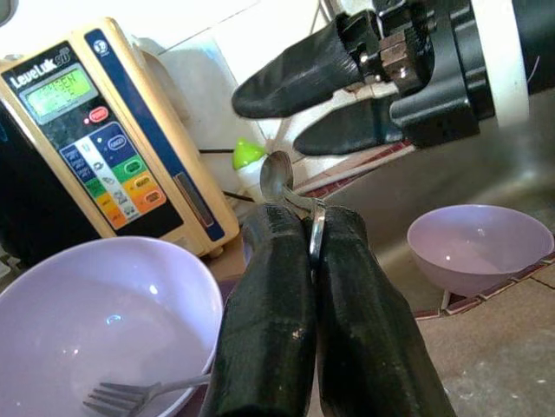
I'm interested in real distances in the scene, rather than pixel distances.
Determine the distance from point (426, 215) to point (467, 289).
Answer: 116 millimeters.
Is the camera closer to point (347, 184) than to point (40, 342)?
Answer: No.
Distance between point (40, 342) and point (159, 230) please
Answer: 174 millimeters.
